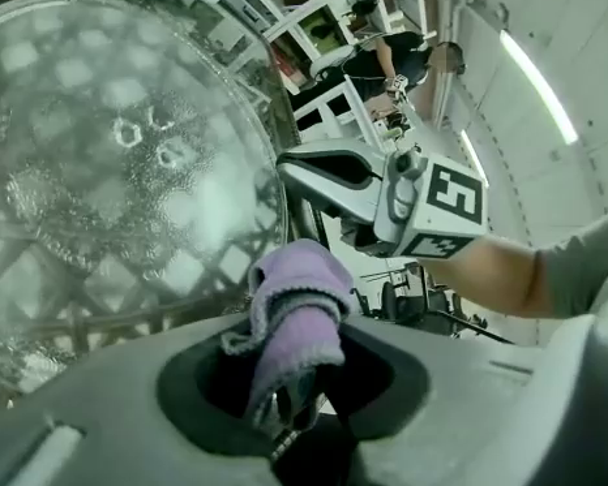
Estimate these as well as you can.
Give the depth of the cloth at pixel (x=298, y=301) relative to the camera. 7.6 cm.
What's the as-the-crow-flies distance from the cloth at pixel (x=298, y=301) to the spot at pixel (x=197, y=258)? 7.7 cm.
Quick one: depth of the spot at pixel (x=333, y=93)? 101.7 cm.
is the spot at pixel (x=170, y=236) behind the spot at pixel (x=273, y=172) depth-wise No.
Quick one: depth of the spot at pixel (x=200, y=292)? 11.1 cm.
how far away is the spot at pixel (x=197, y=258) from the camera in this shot 11.6 cm.
